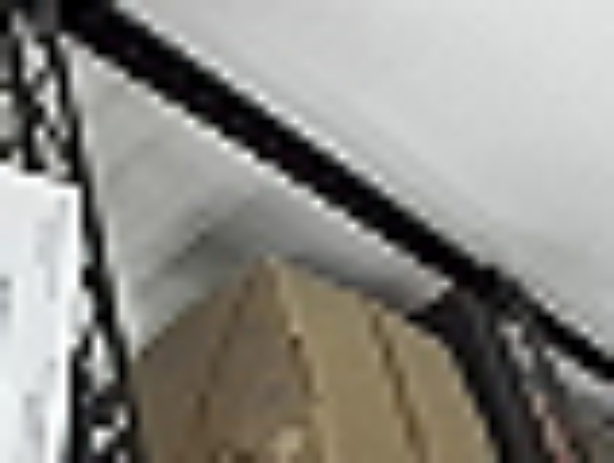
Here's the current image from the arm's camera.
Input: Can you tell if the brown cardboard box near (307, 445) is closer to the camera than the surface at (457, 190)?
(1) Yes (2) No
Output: (1)
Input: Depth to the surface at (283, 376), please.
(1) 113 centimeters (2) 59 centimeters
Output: (2)
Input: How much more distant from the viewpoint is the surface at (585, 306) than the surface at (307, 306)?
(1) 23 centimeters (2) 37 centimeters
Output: (2)
